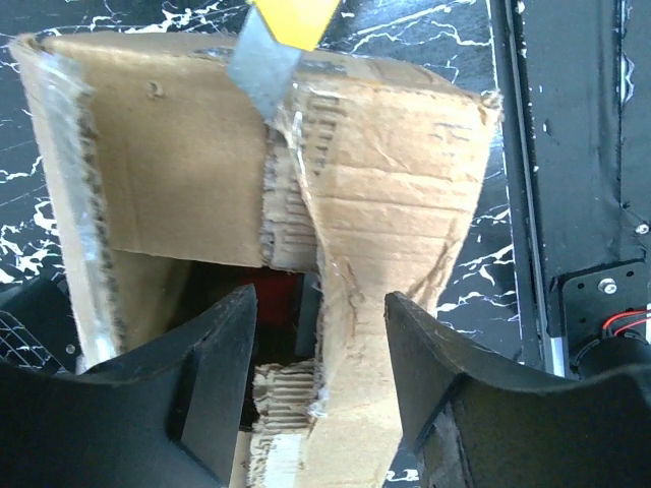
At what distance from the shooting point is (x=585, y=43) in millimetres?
264

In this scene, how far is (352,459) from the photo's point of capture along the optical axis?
195mm

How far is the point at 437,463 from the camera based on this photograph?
8.7 cm

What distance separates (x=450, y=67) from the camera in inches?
10.92

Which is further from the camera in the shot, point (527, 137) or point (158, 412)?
point (527, 137)

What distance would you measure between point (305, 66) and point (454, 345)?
99 millimetres

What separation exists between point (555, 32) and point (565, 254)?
17.6cm

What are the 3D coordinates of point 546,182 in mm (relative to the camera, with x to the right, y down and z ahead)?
(173, -52, 310)

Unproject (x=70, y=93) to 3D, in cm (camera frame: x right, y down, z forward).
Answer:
(-7.8, -4.7, 12.0)

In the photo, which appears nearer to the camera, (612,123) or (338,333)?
(338,333)

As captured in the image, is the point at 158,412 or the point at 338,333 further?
the point at 338,333

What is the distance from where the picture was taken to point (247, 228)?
5.78 inches

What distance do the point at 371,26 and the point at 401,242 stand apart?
0.635ft

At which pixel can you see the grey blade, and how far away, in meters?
(262, 74), 0.103 meters

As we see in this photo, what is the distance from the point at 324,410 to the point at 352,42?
9.25 inches

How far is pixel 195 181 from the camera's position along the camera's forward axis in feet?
0.45

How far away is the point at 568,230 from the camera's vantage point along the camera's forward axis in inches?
12.91

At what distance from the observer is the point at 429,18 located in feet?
0.86
